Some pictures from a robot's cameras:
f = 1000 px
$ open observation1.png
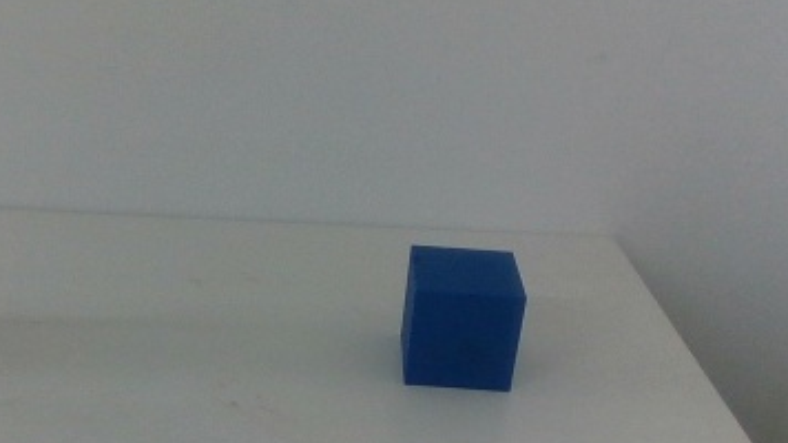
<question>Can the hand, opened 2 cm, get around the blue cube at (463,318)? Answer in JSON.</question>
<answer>{"result": false}</answer>
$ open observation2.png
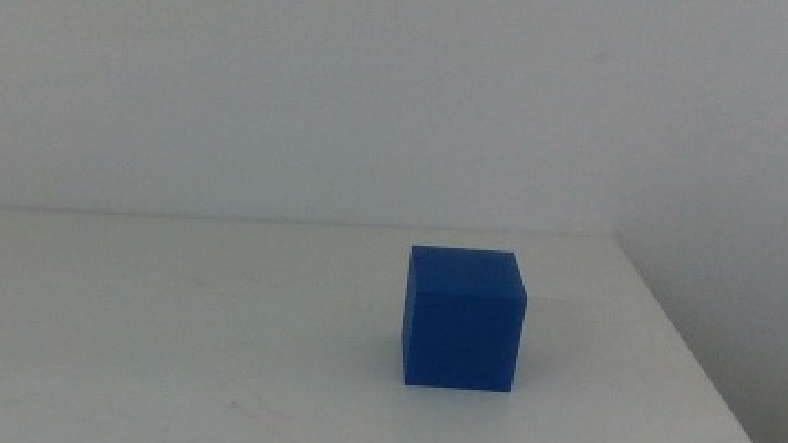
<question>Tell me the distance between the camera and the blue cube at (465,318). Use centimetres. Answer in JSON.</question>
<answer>{"result_cm": 45.0}</answer>
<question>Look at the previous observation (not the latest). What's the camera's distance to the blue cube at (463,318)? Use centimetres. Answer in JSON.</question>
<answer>{"result_cm": 45.1}</answer>
